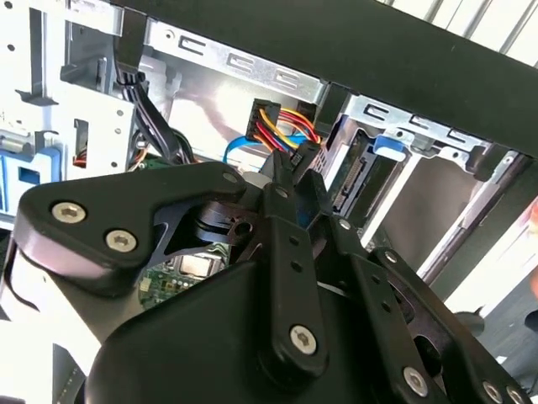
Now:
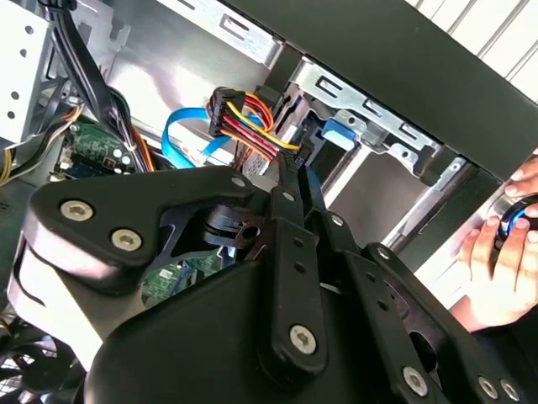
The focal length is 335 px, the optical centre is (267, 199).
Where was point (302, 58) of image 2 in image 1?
[348, 93]
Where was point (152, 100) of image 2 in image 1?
[204, 128]
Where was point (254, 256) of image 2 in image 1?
on the gripper
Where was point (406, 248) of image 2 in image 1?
[468, 240]
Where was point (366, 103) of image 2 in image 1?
[412, 120]
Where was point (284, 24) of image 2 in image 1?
[329, 70]
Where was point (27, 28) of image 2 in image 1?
[118, 111]
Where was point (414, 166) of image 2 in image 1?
[466, 163]
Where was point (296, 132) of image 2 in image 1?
[348, 151]
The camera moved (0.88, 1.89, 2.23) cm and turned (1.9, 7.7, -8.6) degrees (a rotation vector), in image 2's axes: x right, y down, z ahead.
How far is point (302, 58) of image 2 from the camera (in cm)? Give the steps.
In image 1: (348, 93)
Lens distortion: small
With the camera's turn undone = (348, 93) rotated by (-1.9, -7.7, 8.6) degrees = (315, 117)
Shift in y = 117 - 58 = 59 px
Pixels from centre = 117 - 199 = -82 px
Depth = (focal length * move down - pixels from centre * move ahead) / shift = (335 * 1.89 - (-82) * 2.23) / 59 = (633.15 - (-182.86)) / 59 = 816.01 / 59 = 13.8 cm
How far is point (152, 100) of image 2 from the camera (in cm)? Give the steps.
In image 1: (204, 128)
Lens distortion: small
With the camera's turn undone = (204, 128) rotated by (-1.9, -7.7, 8.6) degrees = (168, 125)
Shift in y = 125 - 100 = 25 px
Pixels from centre = 125 - 199 = -74 px
Depth = (focal length * move down - pixels from centre * move ahead) / shift = (335 * 1.89 - (-74) * 2.23) / 25 = (633.15 - (-165.02)) / 25 = 798.17 / 25 = 31.9 cm
